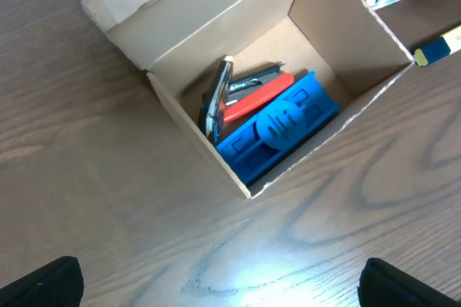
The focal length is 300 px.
> Would cropping away the left half of this picture keep the part of the box seen at (324, 35) in view?
yes
> Does the box seen at (324, 35) come after or before the image centre in a left-to-right scan?
after
